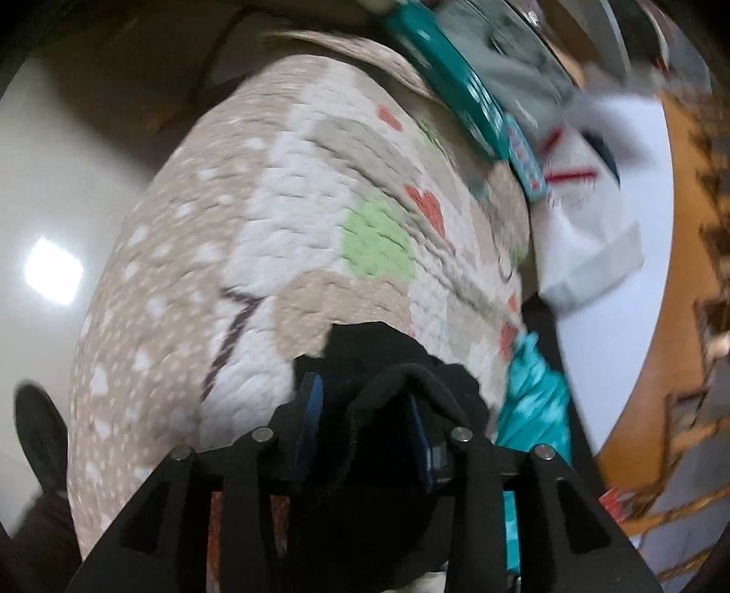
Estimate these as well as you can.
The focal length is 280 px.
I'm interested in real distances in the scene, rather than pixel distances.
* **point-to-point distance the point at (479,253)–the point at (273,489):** 44cm
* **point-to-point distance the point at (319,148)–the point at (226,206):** 9cm
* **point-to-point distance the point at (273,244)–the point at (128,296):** 9cm
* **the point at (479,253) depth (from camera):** 42cm
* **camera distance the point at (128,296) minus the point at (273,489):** 5cm
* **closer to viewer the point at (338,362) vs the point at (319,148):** the point at (338,362)
